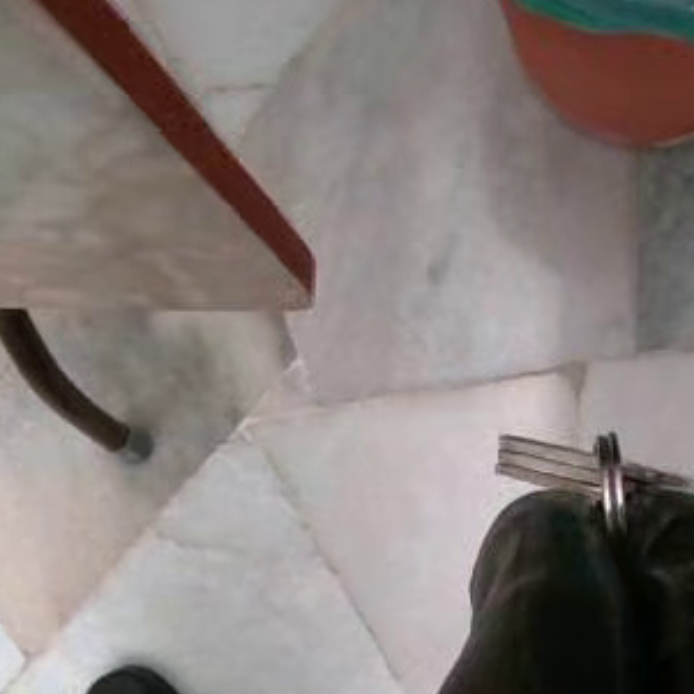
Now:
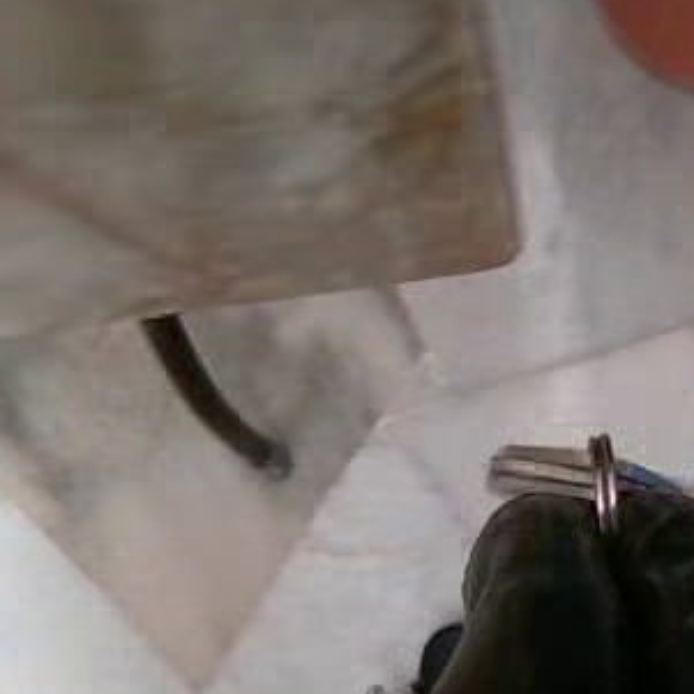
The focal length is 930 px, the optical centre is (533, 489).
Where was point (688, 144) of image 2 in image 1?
[583, 191]
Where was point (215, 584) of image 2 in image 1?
[60, 556]
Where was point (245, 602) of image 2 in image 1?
[87, 579]
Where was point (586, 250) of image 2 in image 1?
[468, 281]
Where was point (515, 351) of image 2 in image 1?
[384, 371]
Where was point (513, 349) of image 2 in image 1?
[382, 368]
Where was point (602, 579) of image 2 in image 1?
on the gripper
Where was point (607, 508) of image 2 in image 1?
on the gripper
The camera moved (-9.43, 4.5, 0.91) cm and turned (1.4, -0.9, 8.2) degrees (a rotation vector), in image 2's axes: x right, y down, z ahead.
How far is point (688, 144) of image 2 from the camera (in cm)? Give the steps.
Same point in image 1: (583, 191)
Lens distortion: small
With the camera's turn undone = (583, 191) rotated by (-1.4, 0.9, -8.2) degrees = (556, 211)
Disparity in x = 556 - 688 = -132 px
Pixels from centre = 556 - 533 = 23 px
Depth = (focal length · move right - pixels from centre · move ahead) / disparity = (930 · (-9.43) - 23 · 0.91) / (-132) = (-8769.9 - 20.93) / (-132) = -8790.83 / (-132) = 66.6 cm
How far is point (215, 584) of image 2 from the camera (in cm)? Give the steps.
Same point in image 1: (60, 556)
Lens distortion: small
With the camera's turn undone = (60, 556) rotated by (-1.4, 0.9, -8.2) degrees = (93, 644)
Disparity in x = 93 - 215 = -122 px
Pixels from centre = 93 - 533 = -440 px
Depth = (focal length · move right - pixels from centre · move ahead) / disparity = (930 · (-9.43) - (-440) · 0.91) / (-122) = (-8769.9 - (-400.4)) / (-122) = -8369.5 / (-122) = 68.6 cm
